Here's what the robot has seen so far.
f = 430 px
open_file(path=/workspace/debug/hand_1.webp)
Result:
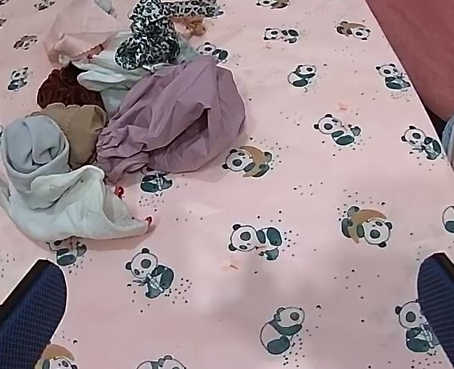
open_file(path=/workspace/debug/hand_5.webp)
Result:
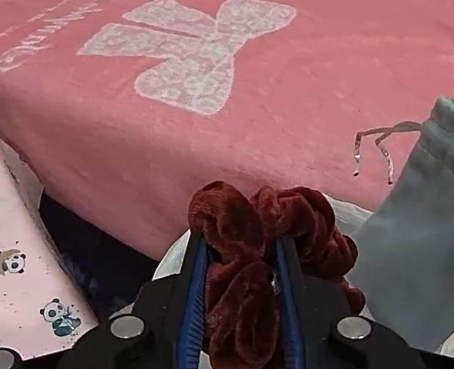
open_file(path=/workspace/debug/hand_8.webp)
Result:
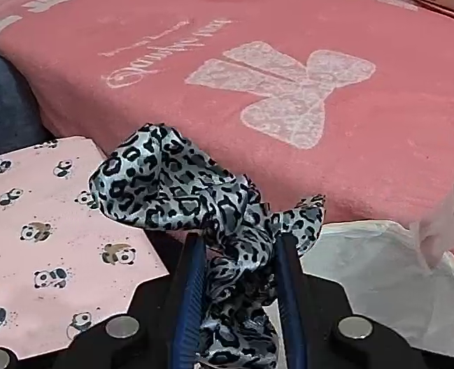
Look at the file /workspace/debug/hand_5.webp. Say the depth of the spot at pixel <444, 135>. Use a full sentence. The distance from the camera to the spot at pixel <444, 135> is 14.0 centimeters.
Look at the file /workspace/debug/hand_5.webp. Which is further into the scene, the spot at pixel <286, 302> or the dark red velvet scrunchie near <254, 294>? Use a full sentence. Between the spot at pixel <286, 302> and the dark red velvet scrunchie near <254, 294>, the object deeper in the scene is the dark red velvet scrunchie near <254, 294>.
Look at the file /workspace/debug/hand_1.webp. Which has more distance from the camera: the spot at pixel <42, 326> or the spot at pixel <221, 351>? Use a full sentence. Comparing the spot at pixel <221, 351> with the spot at pixel <42, 326>, the object at greater depth is the spot at pixel <221, 351>.
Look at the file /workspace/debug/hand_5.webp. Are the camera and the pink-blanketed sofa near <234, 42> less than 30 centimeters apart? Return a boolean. False
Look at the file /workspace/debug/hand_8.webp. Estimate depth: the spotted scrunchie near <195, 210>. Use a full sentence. As far as I can tell, the spotted scrunchie near <195, 210> is 10.8 centimeters from the camera.
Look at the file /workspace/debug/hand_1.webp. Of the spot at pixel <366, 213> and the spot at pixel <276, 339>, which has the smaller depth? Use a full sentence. Between the spot at pixel <366, 213> and the spot at pixel <276, 339>, the one closer to the camera is the spot at pixel <276, 339>.
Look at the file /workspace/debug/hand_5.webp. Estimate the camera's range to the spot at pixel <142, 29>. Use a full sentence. From where the picture was taken, the spot at pixel <142, 29> is about 52.8 centimeters away.
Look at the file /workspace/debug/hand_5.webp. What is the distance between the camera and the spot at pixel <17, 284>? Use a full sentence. From the lens, the spot at pixel <17, 284> is about 33.4 centimeters away.
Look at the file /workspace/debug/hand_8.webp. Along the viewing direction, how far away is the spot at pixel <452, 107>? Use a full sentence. The spot at pixel <452, 107> sits 56.4 centimeters from the camera.
